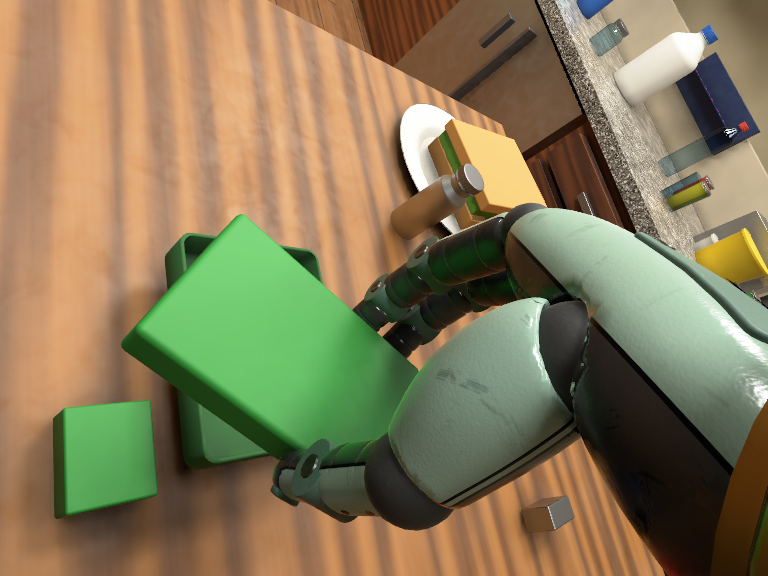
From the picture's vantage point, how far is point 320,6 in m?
2.551

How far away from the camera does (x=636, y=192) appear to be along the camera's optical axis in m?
1.657

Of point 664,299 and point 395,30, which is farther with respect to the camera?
point 395,30

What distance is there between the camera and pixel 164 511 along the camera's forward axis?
0.331 metres

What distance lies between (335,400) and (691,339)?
0.329 feet

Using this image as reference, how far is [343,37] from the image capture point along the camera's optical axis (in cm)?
258.8

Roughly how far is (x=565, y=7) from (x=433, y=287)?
227.2 cm

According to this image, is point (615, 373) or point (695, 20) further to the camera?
point (695, 20)

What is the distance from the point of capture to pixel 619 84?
2.070 m

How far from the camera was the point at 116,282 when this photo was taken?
368mm

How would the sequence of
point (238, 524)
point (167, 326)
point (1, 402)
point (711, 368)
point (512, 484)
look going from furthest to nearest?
1. point (512, 484)
2. point (238, 524)
3. point (1, 402)
4. point (167, 326)
5. point (711, 368)

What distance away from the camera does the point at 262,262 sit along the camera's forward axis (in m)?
0.145

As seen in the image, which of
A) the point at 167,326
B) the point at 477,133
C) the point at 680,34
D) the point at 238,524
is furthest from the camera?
the point at 680,34

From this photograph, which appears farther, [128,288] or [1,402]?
[128,288]

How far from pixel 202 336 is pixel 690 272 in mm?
104

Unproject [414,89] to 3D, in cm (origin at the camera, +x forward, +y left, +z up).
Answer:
(81.0, -5.0, 32.4)

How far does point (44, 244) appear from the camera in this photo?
0.345 m

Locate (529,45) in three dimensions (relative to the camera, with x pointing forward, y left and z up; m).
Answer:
(2.027, -0.594, 0.990)

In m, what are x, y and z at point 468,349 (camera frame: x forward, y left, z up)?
(0.081, -0.014, -0.010)

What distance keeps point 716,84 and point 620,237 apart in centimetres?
266.5

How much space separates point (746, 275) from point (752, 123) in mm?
770

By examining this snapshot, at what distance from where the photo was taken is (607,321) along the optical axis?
0.070 meters

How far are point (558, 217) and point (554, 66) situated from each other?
2124mm
